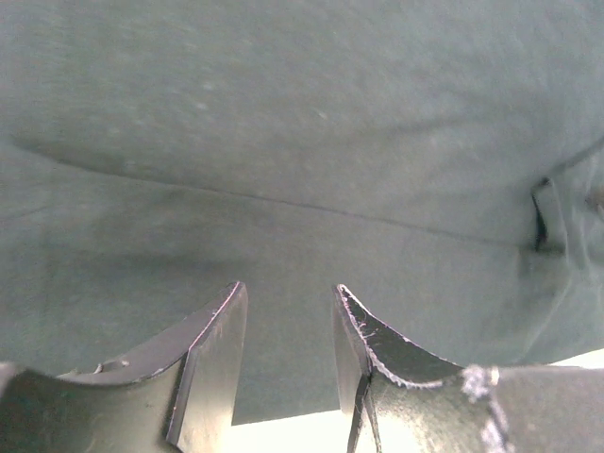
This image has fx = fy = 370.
hey which is further back, pixel (x=483, y=220) or pixel (x=185, y=220)
Answer:
Pixel (x=483, y=220).
hey which is further back, pixel (x=304, y=347) or pixel (x=37, y=70)
Answer:
Pixel (x=304, y=347).
hey which is further back, pixel (x=513, y=91) or pixel (x=237, y=53)
Answer:
Pixel (x=513, y=91).
